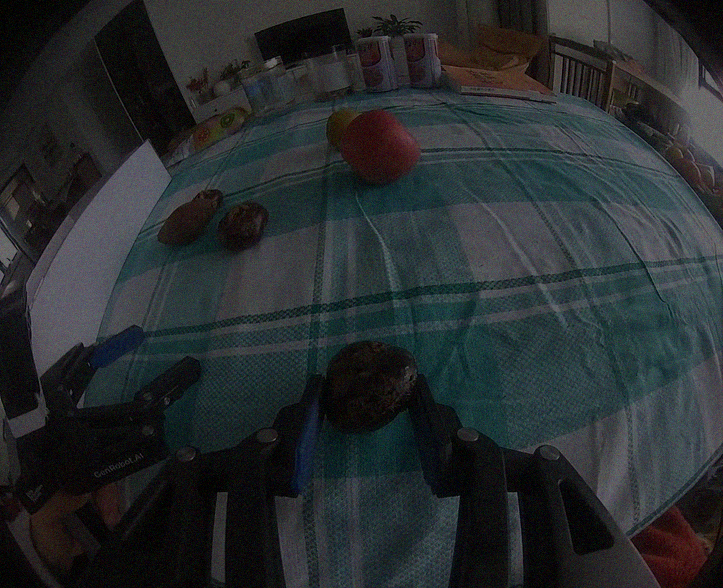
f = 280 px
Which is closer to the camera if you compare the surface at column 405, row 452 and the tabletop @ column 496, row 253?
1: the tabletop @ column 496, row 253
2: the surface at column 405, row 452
2
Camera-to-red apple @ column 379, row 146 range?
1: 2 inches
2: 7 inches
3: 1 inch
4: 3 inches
2
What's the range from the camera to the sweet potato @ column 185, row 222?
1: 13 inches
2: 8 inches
2
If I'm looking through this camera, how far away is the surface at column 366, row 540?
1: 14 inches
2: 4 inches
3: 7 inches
2
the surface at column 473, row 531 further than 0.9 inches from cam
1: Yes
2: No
1
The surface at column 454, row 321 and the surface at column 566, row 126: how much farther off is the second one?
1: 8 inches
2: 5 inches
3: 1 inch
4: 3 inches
2
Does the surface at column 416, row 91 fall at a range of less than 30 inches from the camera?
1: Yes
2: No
1
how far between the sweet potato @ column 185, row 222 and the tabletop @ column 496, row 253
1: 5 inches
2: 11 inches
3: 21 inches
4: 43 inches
2
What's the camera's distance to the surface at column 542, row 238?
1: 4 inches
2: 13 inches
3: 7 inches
3
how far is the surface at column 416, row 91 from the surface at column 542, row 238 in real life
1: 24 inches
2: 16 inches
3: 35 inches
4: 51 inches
2
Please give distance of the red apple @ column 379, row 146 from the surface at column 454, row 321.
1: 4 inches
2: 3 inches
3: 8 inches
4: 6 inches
4
